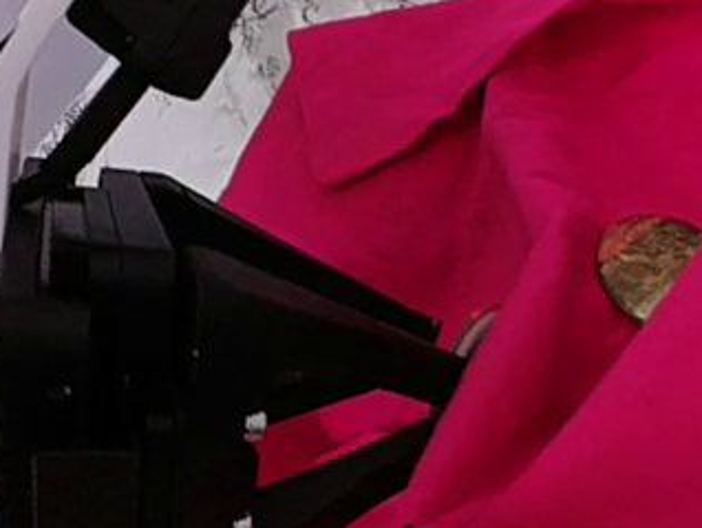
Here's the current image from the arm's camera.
Give the depth of point (7,303) relative to the camera. In centimetres, please. roughly 9.1 cm
Find how much deeper point (493,7) is than point (314,266) in this image. In centimetres, please. roughly 9.8 cm
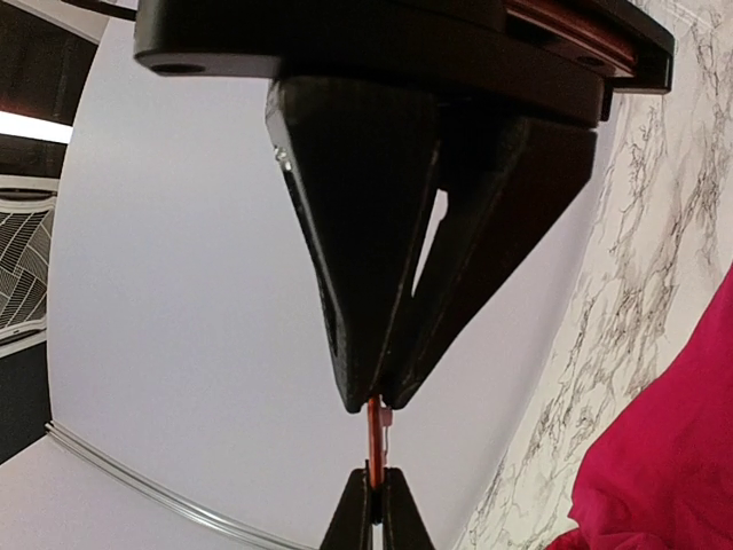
Give the depth of point (577,297) relative to the camera. In centimetres, please. roughly 48.1 cm
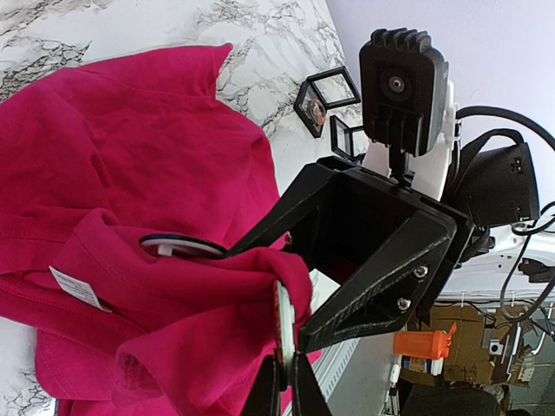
Give the depth of point (183,343) relative to the camera. In centimetres, please. roughly 9.4 cm
